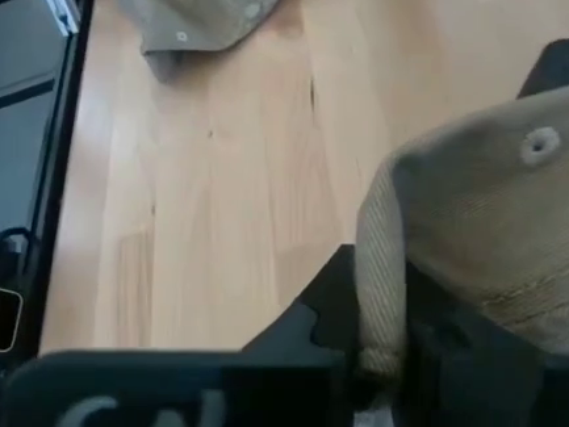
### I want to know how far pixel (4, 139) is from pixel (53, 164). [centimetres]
approx. 8.9 centimetres

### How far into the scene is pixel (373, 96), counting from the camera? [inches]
approx. 12.5 inches

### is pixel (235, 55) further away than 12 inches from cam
yep

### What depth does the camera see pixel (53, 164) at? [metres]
approx. 0.401 metres

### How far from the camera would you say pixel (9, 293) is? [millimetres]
approx. 327 millimetres

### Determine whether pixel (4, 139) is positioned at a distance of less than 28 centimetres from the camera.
nope

